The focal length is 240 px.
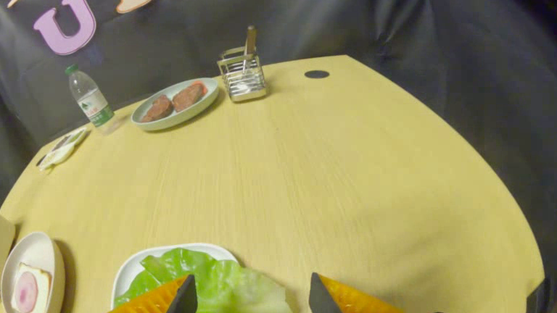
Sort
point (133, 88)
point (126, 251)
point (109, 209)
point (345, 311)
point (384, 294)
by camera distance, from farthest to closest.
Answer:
point (133, 88)
point (109, 209)
point (126, 251)
point (384, 294)
point (345, 311)

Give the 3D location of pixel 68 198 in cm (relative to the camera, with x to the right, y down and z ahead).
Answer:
(-41.2, 7.5, 32.7)

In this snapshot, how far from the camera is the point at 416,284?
0.157 m

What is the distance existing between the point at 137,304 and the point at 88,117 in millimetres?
599

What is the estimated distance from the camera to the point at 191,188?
0.995 feet

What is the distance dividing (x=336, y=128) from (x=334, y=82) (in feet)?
0.671

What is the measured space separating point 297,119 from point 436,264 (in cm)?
31.7

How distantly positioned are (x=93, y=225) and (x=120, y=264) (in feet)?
0.361

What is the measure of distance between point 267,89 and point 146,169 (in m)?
0.320

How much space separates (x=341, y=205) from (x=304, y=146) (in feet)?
0.400

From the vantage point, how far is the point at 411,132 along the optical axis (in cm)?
33.1

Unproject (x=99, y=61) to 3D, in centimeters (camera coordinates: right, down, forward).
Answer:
(-61.5, -42.9, 60.7)

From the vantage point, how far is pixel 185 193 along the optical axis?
296mm

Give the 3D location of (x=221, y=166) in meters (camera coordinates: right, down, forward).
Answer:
(-0.080, 0.015, 0.330)

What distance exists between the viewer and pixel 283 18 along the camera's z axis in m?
0.628

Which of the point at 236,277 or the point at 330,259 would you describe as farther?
the point at 330,259

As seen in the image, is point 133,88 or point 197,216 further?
point 133,88

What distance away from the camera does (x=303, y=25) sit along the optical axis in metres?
0.642

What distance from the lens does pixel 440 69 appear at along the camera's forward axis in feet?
2.078

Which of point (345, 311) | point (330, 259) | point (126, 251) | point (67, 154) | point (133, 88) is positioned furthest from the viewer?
point (133, 88)

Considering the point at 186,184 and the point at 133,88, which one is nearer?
the point at 186,184

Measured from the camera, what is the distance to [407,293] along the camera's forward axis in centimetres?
15.3

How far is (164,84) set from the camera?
73.5 cm
